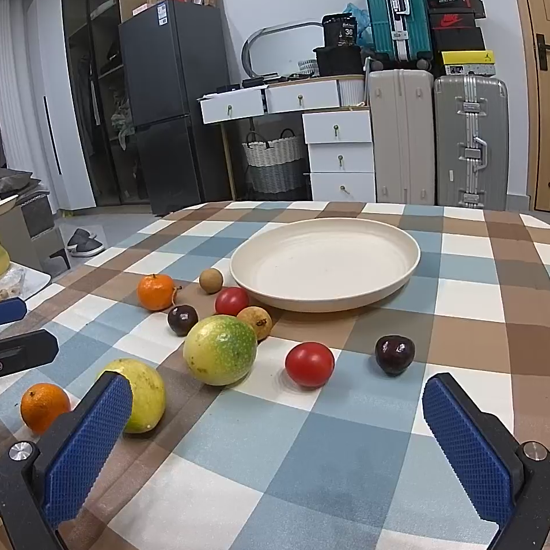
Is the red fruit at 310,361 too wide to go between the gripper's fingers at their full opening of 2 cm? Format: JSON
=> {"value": true}
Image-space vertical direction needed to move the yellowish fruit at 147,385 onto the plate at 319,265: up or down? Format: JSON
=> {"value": "up"}
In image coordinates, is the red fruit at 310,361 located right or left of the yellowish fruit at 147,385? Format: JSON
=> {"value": "right"}
